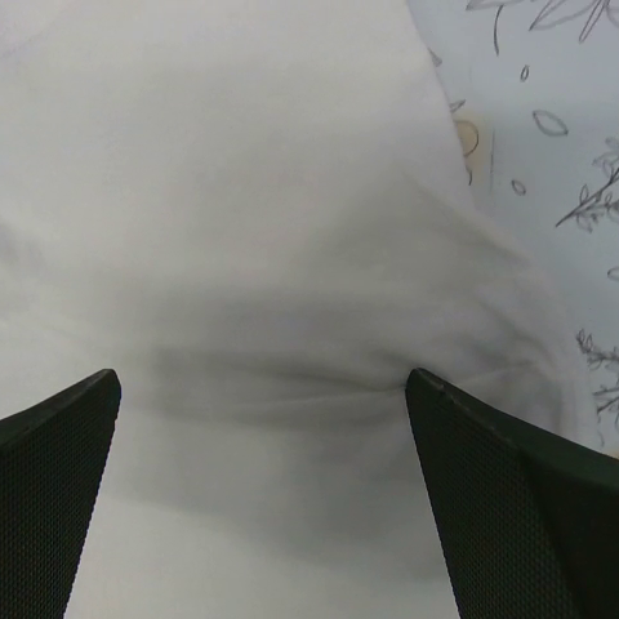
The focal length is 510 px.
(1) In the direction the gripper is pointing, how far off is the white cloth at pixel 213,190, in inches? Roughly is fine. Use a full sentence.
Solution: Moving straight along its axis, the tool tip reaches the level of the white cloth at pixel 213,190 after 2 inches.
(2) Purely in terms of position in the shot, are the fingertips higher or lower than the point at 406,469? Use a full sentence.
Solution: The fingertips are higher in the shot.
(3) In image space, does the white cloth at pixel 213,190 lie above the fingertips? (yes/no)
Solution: Yes.
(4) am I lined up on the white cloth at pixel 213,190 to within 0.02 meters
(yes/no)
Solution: No.
